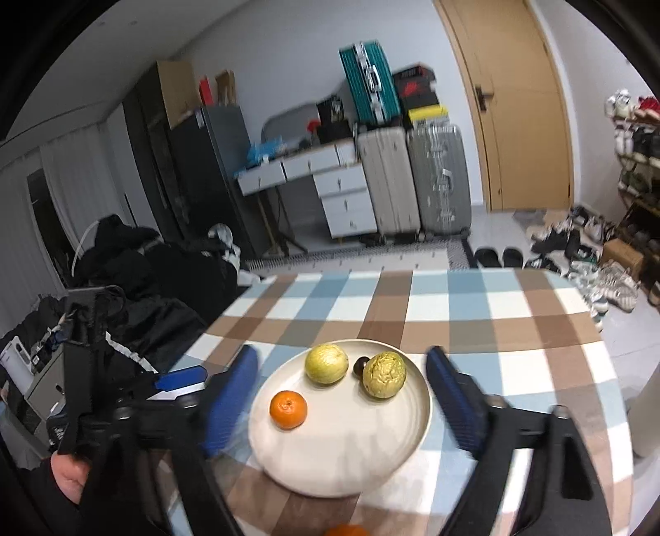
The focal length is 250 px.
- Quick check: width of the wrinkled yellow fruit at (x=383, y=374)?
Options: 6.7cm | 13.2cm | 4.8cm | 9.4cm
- 4.8cm
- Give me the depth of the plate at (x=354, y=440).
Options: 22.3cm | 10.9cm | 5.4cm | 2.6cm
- 22.3cm
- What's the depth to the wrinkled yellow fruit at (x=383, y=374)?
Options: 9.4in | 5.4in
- 9.4in
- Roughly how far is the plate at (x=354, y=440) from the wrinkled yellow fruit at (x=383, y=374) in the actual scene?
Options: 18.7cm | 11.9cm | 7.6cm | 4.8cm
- 7.6cm
